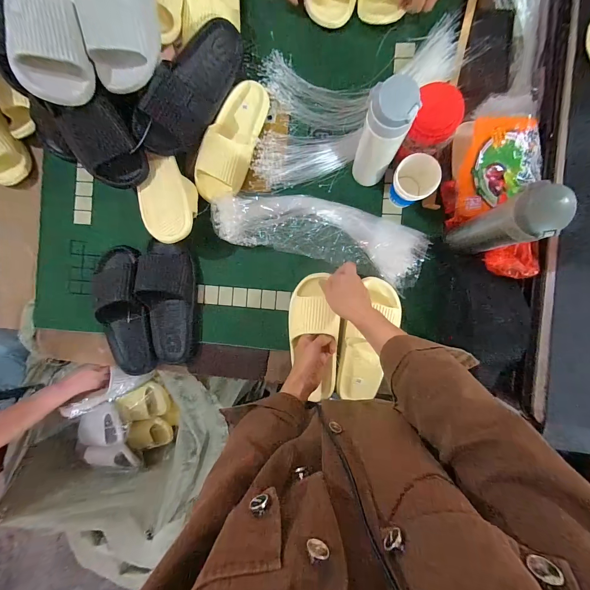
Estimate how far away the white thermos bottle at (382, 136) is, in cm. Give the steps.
Endpoints: (407, 74), (356, 182)
Actual size ~ 19.0 cm
Apparent size = sqrt((407 - 356)**2 + (182 - 74)**2) = 119 px
Focal length ~ 290 px
Depth = focal length * actual size / apparent size = 290 * 19.0 / 119 = 46.3 cm
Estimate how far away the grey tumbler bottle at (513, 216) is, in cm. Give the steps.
Endpoints: (460, 251), (570, 188)
Actual size ~ 19.6 cm
Apparent size = sqrt((570 - 460)**2 + (251 - 188)**2) = 127 px
Depth = focal length * actual size / apparent size = 290 * 19.6 / 127 = 44.8 cm
